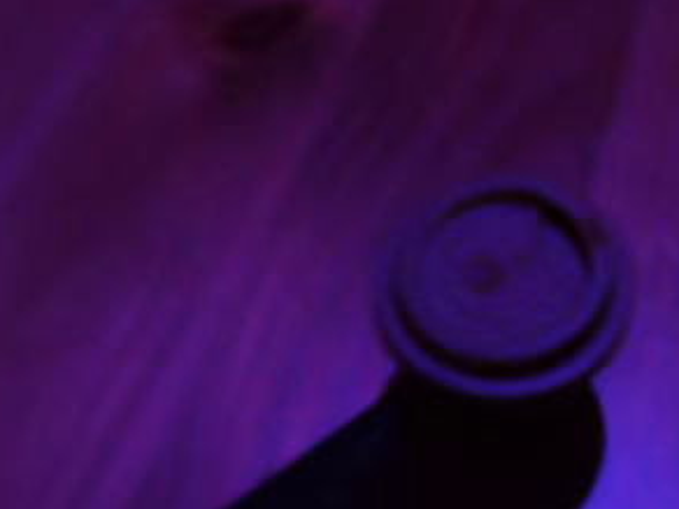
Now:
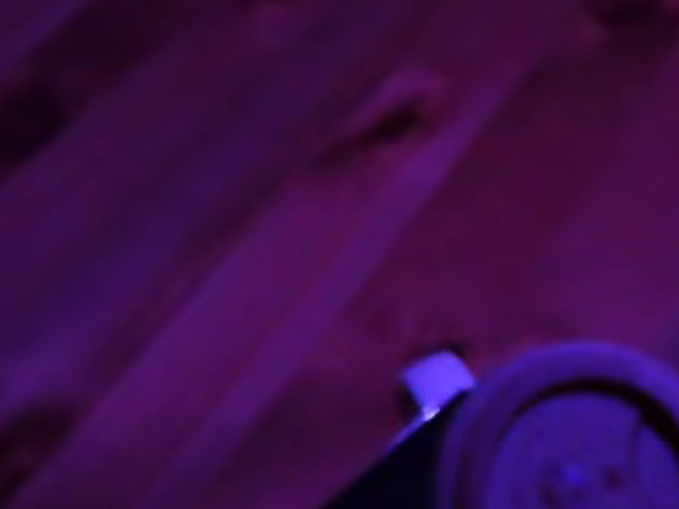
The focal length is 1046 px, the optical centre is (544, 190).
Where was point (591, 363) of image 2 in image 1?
moved
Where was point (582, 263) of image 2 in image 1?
out of view
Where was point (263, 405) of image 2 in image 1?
out of view
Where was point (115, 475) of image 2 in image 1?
out of view
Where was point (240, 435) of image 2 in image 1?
out of view
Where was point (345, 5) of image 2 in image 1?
out of view
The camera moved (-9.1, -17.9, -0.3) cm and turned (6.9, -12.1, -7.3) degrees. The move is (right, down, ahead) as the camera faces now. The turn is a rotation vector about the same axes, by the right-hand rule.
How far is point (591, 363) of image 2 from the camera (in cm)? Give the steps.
In image 1: it moved, so can't triangulate
Depth by eye ≈ 10.8 cm
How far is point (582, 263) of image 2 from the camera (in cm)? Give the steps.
In image 1: out of view, so can't triangulate
Depth by eye ≈ 33.6 cm
